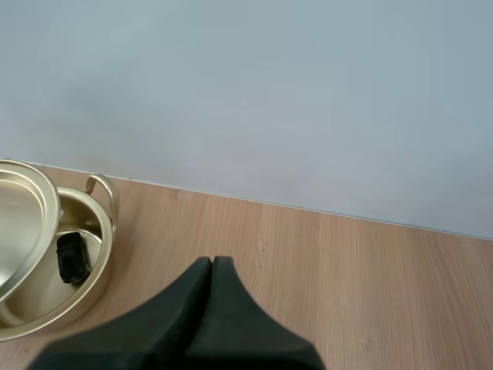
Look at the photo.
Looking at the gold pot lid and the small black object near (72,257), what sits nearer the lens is the gold pot lid.
